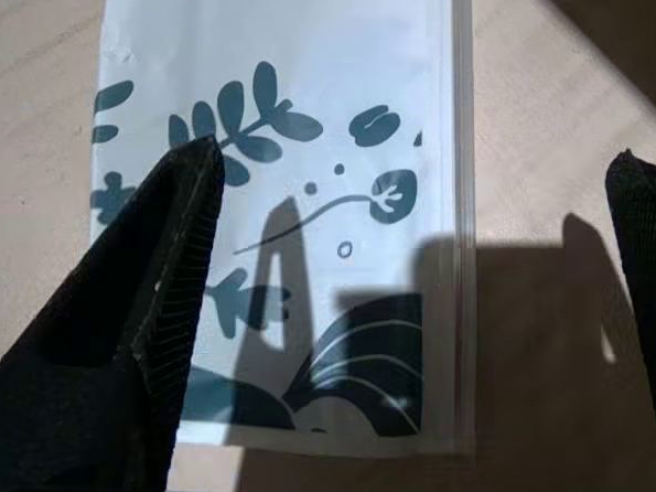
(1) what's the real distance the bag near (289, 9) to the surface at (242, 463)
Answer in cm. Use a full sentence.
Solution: Taking depth into account, the bag near (289, 9) and the surface at (242, 463) are 12.6 cm apart.
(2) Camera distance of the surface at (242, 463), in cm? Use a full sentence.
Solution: From the viewpoint of this photo, the surface at (242, 463) is 18.9 cm away.
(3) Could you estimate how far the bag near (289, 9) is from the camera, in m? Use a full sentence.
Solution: The depth of the bag near (289, 9) is 0.203 m.
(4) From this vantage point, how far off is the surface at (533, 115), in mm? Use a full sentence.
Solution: The surface at (533, 115) is at a depth of 186 mm.
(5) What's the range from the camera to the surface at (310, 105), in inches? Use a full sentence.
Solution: Looking through the camera, the surface at (310, 105) is about 7.8 in away.
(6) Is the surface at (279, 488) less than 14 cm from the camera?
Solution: Nope
